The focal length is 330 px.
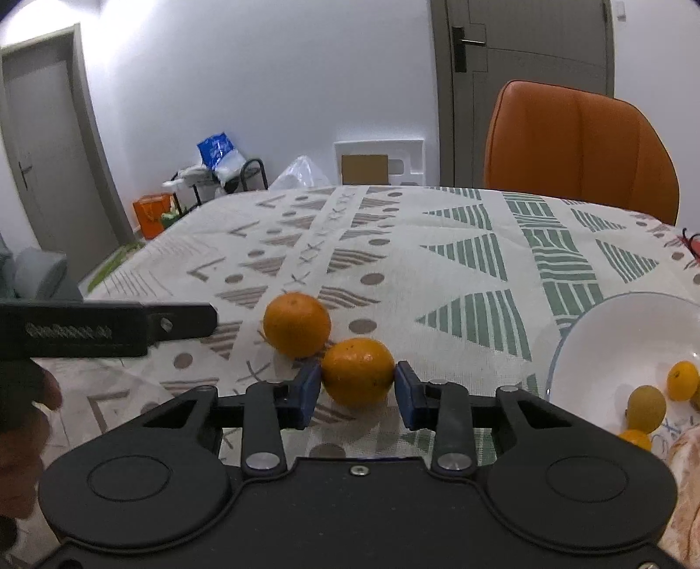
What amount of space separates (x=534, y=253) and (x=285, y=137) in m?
1.56

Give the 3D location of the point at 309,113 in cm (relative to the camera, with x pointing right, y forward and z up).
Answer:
(-24.4, 141.1, 85.1)

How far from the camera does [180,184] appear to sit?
5.174 ft

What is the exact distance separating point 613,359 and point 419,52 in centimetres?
144.7

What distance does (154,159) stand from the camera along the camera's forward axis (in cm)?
174.6

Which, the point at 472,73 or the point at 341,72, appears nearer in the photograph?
the point at 472,73

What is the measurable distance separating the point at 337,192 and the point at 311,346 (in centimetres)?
27.9

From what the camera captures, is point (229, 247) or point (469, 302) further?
point (229, 247)

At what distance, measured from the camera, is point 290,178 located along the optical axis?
143.4 cm

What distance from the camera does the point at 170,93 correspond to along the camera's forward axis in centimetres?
144.2

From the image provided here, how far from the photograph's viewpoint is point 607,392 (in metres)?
0.12

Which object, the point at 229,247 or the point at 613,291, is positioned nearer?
the point at 613,291

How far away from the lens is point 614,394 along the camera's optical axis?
0.12 m

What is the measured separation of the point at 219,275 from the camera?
0.28 meters

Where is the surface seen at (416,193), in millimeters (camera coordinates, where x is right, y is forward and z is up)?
(69, 375, 113)

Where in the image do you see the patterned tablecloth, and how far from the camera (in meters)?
(438, 272), 0.244 meters

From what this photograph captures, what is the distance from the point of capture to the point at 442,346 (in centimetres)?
18.6

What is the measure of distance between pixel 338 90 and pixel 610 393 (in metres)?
1.55
